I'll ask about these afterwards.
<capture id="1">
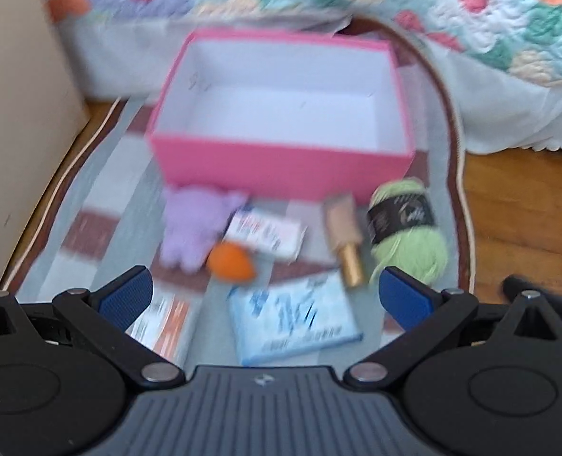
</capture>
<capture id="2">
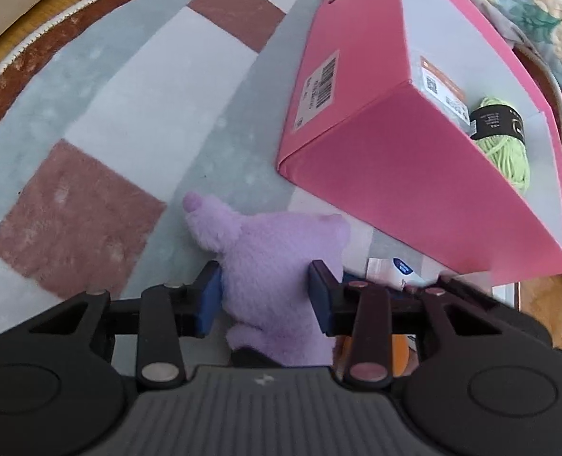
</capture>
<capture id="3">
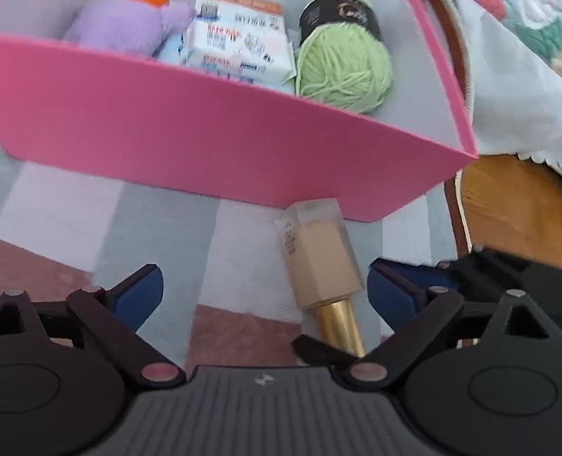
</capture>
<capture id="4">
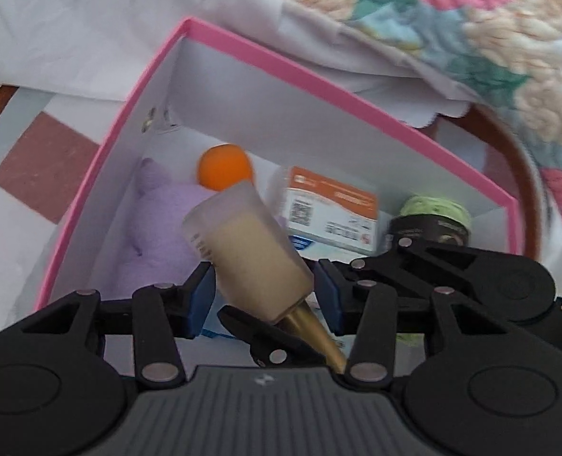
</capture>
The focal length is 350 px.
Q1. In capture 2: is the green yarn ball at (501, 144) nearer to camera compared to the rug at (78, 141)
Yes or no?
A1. No.

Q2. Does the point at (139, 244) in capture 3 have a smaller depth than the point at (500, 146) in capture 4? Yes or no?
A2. Yes.

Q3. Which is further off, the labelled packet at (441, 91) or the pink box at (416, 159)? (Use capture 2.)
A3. The labelled packet.

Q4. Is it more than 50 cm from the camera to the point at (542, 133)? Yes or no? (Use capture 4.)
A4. No.

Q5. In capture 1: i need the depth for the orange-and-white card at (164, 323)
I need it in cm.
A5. 33.5 cm.

